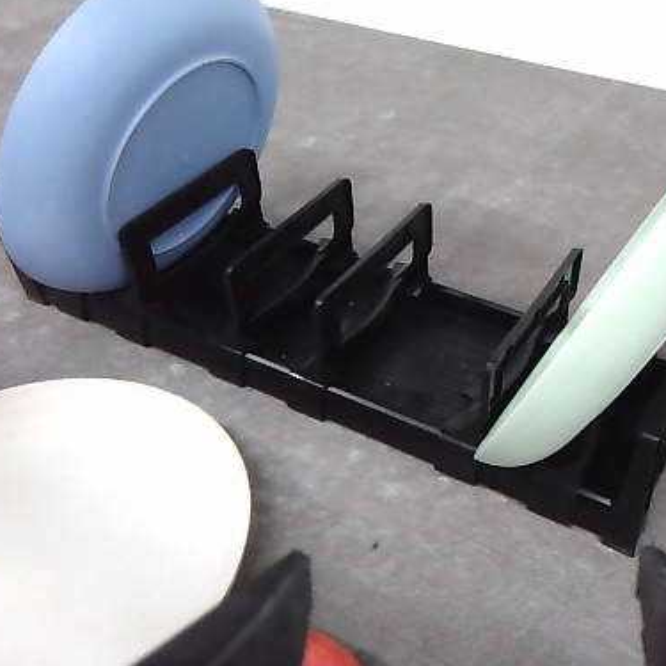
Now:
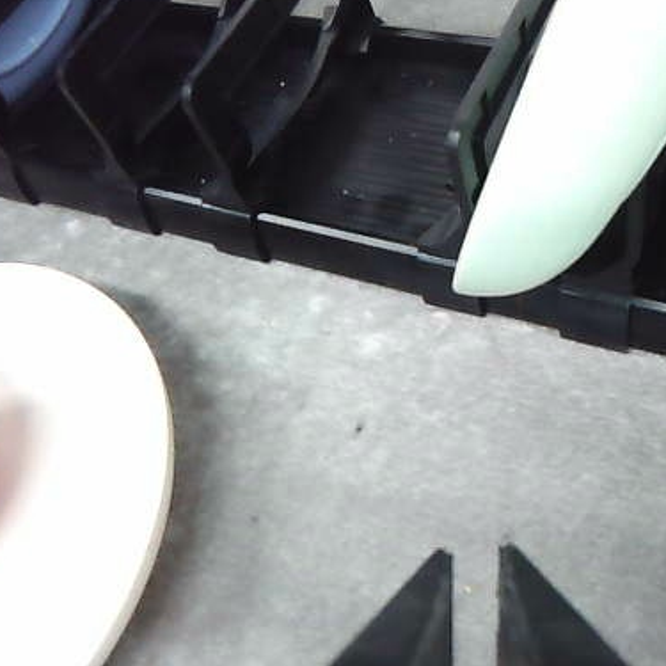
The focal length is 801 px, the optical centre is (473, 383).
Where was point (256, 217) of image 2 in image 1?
[327, 388]
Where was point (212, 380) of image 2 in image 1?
[270, 495]
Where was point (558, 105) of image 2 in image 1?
[571, 364]
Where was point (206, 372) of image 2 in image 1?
[266, 488]
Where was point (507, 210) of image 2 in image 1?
[529, 412]
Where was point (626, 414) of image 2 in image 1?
[563, 567]
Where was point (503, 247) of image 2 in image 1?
[519, 433]
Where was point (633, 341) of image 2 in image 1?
[574, 520]
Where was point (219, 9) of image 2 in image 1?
[320, 247]
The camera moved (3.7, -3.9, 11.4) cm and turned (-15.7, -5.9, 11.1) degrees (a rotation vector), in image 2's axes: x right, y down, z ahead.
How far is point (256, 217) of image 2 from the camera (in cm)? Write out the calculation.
Match in image 1: (327, 388)
Lens distortion: small
Without the rotation = (327, 388) rotated by (15.7, 5.9, -11.1) degrees = (390, 187)
Disparity in x = 390 - 256 = 134 px
Pixels from centre = 390 - 473 = -83 px
Depth = (focal length * move right - pixels from centre * move ahead) / disparity = (801 * 3.7 - (-83) * 11.4) / 134 = (2963.7 - (-946.2)) / 134 = 3909.9 / 134 = 29.2 cm
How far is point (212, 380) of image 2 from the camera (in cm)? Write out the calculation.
Match in image 1: (270, 495)
Lens distortion: small
Without the rotation = (270, 495) rotated by (15.7, 5.9, -11.1) degrees = (360, 304)
Disparity in x = 360 - 212 = 148 px
Pixels from centre = 360 - 473 = -113 px
Depth = (focal length * move right - pixels from centre * move ahead) / disparity = (801 * 3.7 - (-113) * 11.4) / 148 = (2963.7 - (-1288.2)) / 148 = 4251.9 / 148 = 28.7 cm
